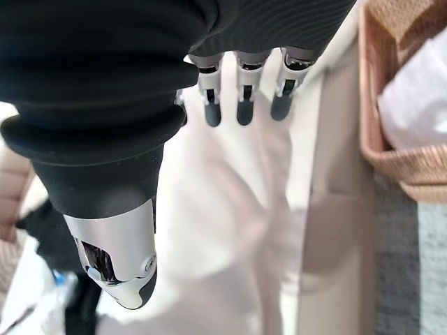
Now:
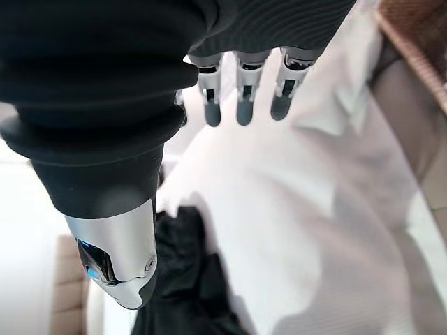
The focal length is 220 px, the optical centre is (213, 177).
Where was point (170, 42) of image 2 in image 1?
on the gripper
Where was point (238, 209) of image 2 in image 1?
hidden
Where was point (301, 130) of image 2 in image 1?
hidden
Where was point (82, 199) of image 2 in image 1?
on the gripper
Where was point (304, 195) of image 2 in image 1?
[225, 141]
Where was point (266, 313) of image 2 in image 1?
hidden
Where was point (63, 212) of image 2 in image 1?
on the gripper
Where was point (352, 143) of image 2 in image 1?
[289, 121]
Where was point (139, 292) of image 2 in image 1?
on the gripper
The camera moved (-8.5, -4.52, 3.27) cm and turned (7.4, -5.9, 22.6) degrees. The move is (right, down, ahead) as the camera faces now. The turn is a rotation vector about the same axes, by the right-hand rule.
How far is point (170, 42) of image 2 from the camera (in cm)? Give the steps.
Same point in image 1: it moves with the camera, so can't triangulate
Depth by eye ≈ 5.4 cm
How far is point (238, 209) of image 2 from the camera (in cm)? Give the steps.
Same point in image 1: hidden, so can't triangulate
Depth by eye ≈ 32.5 cm
